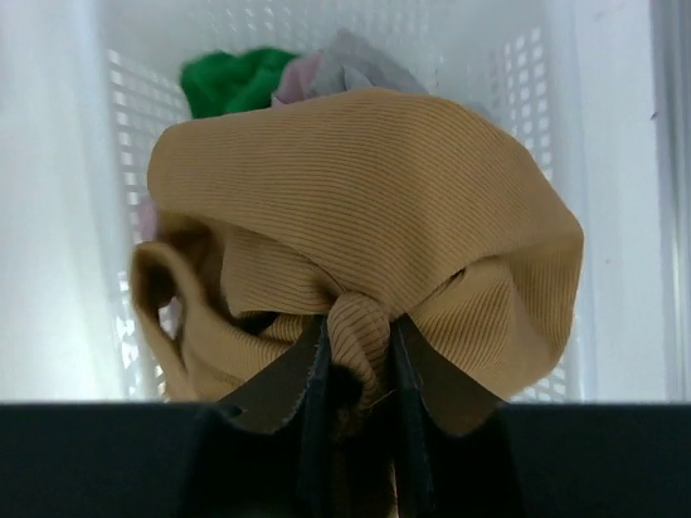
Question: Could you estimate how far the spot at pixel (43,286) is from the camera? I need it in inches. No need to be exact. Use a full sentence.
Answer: As far as I can tell, the spot at pixel (43,286) is 14 inches from the camera.

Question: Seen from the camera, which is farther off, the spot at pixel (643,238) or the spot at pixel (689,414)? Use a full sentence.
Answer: From the camera's viewpoint, the farther of the spot at pixel (643,238) and the spot at pixel (689,414) is the spot at pixel (643,238).

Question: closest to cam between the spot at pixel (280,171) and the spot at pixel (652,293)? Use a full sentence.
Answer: Weighing the spot at pixel (280,171) against the spot at pixel (652,293) for camera distance, the nearer is the spot at pixel (280,171).

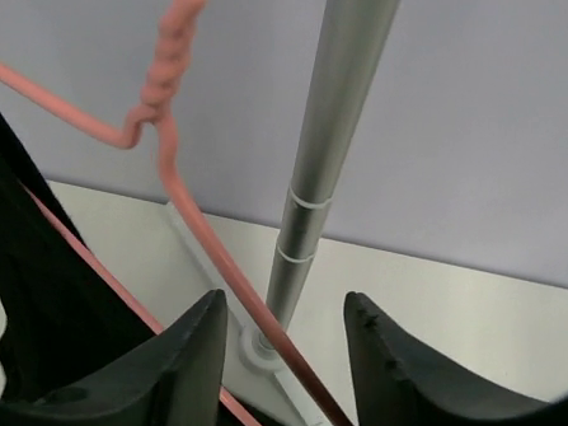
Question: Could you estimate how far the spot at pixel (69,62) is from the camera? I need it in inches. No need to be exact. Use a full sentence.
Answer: As far as I can tell, the spot at pixel (69,62) is 16 inches from the camera.

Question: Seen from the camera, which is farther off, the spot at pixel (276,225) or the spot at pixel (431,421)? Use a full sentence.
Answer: From the camera's viewpoint, the farther of the spot at pixel (276,225) and the spot at pixel (431,421) is the spot at pixel (276,225).

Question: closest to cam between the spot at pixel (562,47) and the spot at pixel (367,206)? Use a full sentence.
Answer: Weighing the spot at pixel (562,47) against the spot at pixel (367,206) for camera distance, the nearer is the spot at pixel (562,47).

